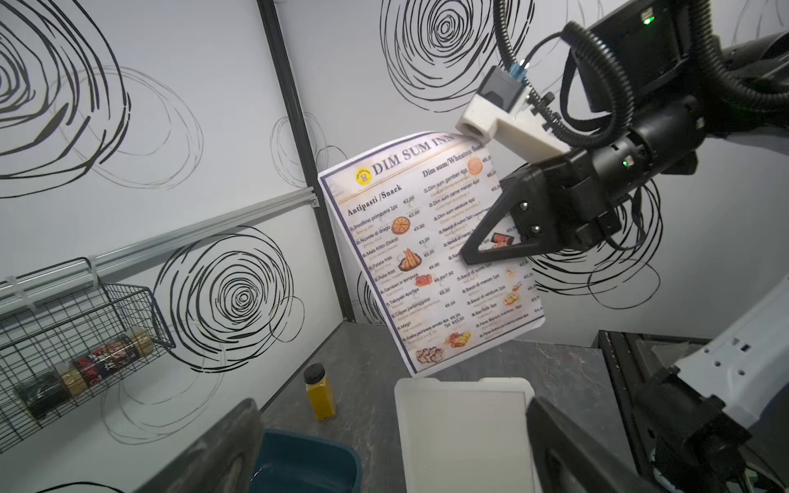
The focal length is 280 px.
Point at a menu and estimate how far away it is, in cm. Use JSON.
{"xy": [409, 263], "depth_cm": 25.3}
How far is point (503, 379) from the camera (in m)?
0.332
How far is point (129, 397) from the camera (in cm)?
47.9
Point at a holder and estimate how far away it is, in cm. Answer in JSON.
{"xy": [461, 436], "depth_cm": 35.0}
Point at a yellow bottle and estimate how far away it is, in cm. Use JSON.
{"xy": [319, 397], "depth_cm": 57.2}
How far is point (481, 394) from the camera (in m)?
0.335
